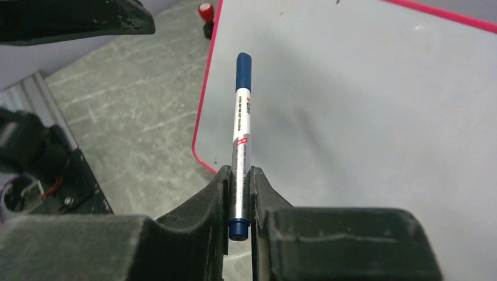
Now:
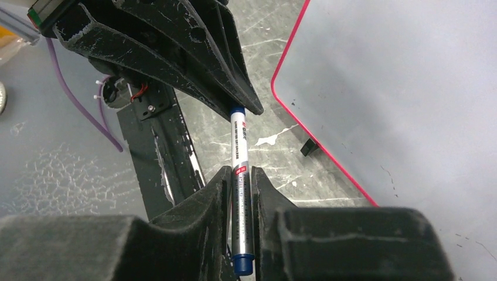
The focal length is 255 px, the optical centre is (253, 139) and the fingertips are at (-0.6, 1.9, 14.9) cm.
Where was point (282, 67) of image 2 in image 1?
[200, 127]
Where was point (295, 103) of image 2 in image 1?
[218, 162]
